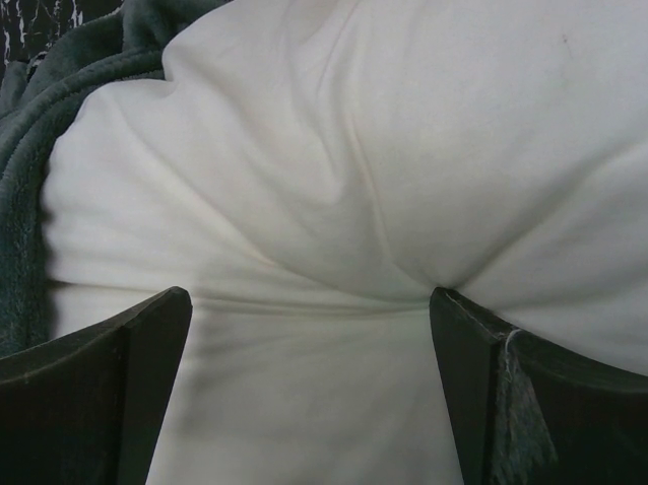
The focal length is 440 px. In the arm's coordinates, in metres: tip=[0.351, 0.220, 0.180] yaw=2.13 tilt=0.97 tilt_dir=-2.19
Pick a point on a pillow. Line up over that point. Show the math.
Pillow: pixel (380, 149)
Going straight down, the gripper lands at: (309, 297)
Error right in the picture ~ 0.028 m
Error up in the picture ~ 0.046 m
Picture right, in the arm's axes = (cos(yaw), sin(yaw)) = (cos(2.13), sin(2.13)) = (-0.531, 0.848)
Picture up, in the arm's axes = (-sin(yaw), cos(yaw)) = (-0.848, -0.531)
Move = error right * picture right + error up * picture up = 0.028 * (-0.531, 0.848) + 0.046 * (-0.848, -0.531) = (-0.054, -0.001) m
New position = tip + move = (0.351, 0.220) + (-0.054, -0.001) = (0.297, 0.219) m
Length of the move = sqrt((-0.054)**2 + (-0.001)**2) = 0.054 m
Lined up before the move (within 0.02 m)? 0.054 >= 0.02, so no
